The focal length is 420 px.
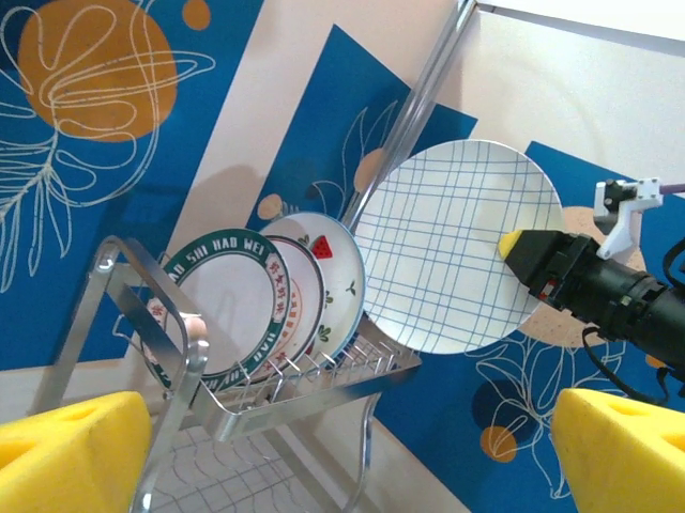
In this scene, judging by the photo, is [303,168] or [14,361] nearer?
[14,361]

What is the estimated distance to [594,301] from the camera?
1.147 ft

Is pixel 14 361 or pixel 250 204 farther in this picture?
pixel 250 204

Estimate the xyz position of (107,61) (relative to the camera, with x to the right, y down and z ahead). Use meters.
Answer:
(-0.260, -0.215, 0.460)

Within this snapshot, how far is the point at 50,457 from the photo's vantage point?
0.066m

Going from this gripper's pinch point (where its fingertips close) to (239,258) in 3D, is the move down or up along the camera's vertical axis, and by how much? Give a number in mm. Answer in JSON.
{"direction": "up", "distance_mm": 32}

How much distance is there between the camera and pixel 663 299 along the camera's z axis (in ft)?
1.043

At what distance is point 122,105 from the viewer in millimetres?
492

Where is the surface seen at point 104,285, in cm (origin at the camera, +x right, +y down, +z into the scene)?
(-26.0, 3.3, 45.5)

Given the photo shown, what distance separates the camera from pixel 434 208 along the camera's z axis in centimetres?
50.7

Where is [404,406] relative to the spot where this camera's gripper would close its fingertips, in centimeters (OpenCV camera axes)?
(11.9, 26.4, 73.8)

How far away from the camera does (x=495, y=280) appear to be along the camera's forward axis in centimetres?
43.8

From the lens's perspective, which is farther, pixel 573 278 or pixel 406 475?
pixel 406 475

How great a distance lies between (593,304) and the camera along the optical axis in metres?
0.350

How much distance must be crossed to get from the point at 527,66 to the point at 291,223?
1.754ft

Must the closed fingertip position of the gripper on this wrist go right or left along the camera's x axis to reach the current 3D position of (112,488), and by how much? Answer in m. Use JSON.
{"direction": "left", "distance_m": 0.047}

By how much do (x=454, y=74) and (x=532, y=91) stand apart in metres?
0.160

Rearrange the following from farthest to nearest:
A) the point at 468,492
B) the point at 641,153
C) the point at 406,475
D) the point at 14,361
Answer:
the point at 406,475 > the point at 468,492 > the point at 641,153 > the point at 14,361

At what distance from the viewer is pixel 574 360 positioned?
66.7cm

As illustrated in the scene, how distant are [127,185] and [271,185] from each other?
233mm

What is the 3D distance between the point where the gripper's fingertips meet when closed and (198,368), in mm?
279

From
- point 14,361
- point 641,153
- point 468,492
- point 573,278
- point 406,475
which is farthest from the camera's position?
point 406,475

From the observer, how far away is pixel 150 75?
496 millimetres

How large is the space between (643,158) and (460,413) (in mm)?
517

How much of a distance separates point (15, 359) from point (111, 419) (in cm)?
62.5

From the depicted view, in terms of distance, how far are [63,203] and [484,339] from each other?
1.664ft

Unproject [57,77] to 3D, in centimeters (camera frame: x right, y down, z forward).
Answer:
(-29.9, -18.7, 43.6)
